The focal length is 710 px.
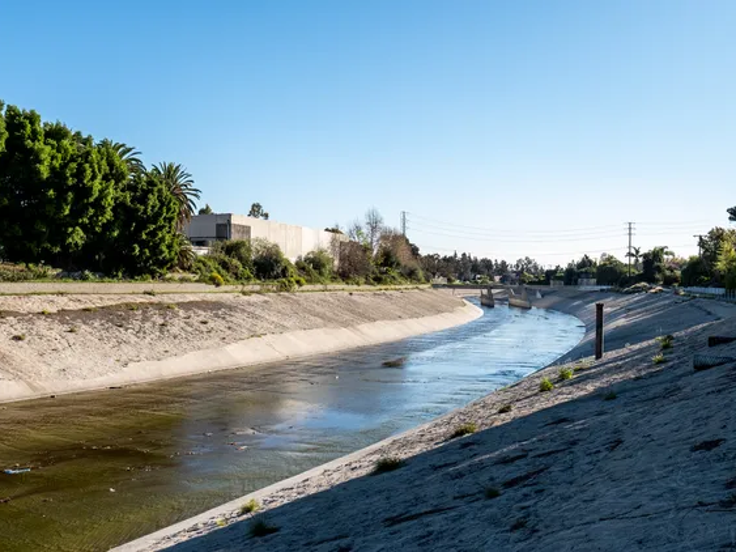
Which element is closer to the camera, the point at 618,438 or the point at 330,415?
the point at 618,438

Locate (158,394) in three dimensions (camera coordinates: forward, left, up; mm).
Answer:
(33407, 10006, -5659)

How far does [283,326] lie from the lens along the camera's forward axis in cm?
5753

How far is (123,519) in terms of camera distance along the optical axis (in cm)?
1575

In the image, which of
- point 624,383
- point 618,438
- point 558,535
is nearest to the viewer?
point 558,535

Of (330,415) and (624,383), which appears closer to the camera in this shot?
(624,383)

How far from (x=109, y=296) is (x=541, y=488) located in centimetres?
4181

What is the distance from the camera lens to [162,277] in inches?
2403

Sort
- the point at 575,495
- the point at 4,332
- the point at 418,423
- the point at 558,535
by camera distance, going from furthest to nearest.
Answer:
1. the point at 4,332
2. the point at 418,423
3. the point at 575,495
4. the point at 558,535

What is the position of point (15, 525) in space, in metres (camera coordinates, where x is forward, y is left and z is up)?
(15.15, 7.73, -5.45)

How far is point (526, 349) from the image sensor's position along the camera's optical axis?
61276 millimetres

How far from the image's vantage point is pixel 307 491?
53.6 ft

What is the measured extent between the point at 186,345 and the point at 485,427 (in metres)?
27.5

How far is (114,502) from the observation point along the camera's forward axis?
55.5 feet

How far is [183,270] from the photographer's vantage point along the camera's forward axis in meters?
66.9

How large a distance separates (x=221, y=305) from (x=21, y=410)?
29.3m

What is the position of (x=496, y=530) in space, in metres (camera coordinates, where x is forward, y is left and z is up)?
(10.31, -1.85, -3.68)

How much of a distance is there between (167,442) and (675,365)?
17554 mm

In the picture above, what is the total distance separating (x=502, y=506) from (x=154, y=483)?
10.9 meters

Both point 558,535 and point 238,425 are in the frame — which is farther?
point 238,425

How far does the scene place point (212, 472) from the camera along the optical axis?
20.0 m

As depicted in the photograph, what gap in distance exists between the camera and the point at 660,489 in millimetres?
10047

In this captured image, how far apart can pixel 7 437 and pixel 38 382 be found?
942cm
